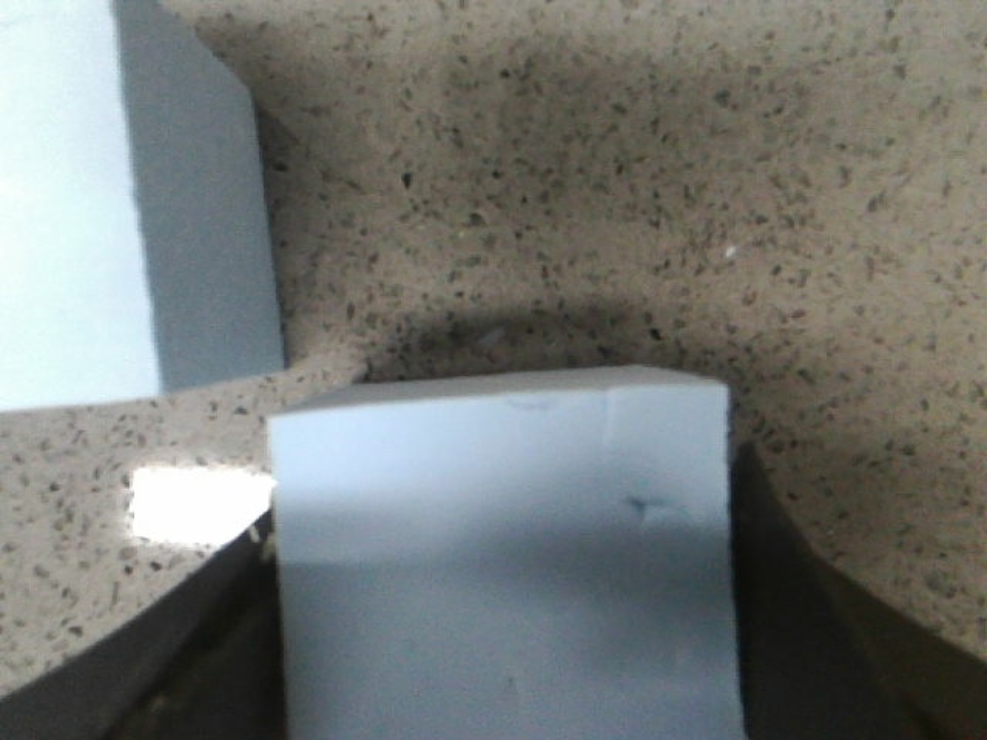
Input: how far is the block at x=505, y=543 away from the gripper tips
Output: 1.8 cm.
